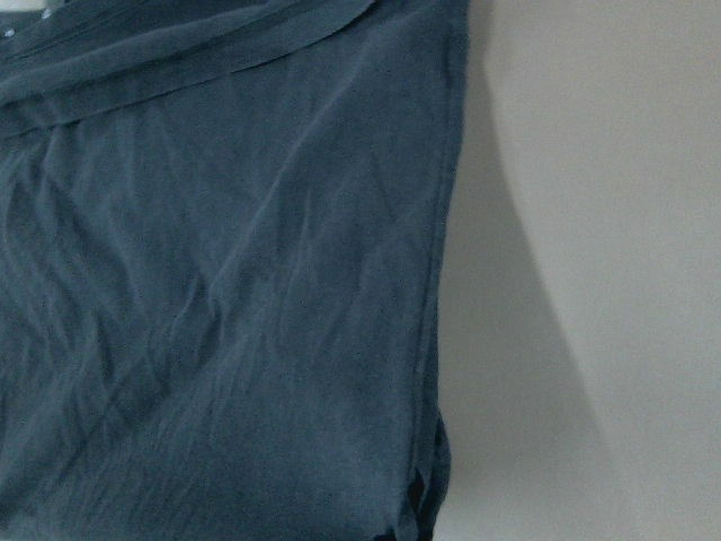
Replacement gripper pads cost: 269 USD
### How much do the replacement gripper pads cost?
269 USD

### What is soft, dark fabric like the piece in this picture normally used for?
Fabric like this is normally used for making clothing.

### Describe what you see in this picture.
A wrinkled, dark blue-grey piece of fabric lies on a plain, pale surface, with a soft shadow along its right edge.

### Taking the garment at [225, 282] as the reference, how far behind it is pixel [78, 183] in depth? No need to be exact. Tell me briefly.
Roughly 7 cm.

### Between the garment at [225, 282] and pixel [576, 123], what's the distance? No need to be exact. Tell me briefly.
About 17 cm, straight-line.

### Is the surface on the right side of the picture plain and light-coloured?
Yes, it is.

